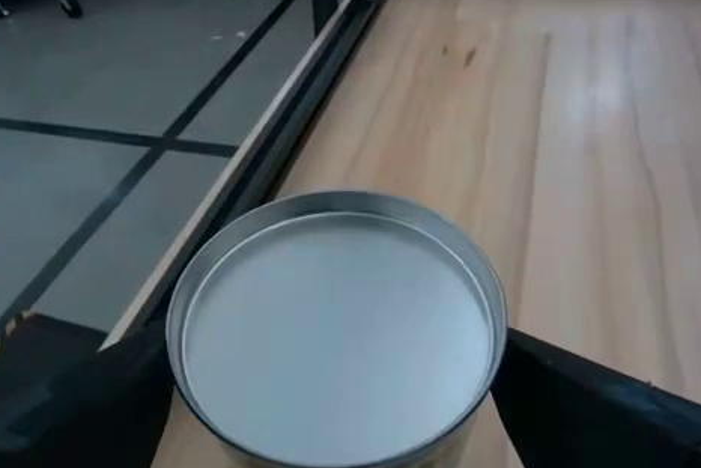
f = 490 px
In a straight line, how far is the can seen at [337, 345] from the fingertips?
Distance is 0.022 m.
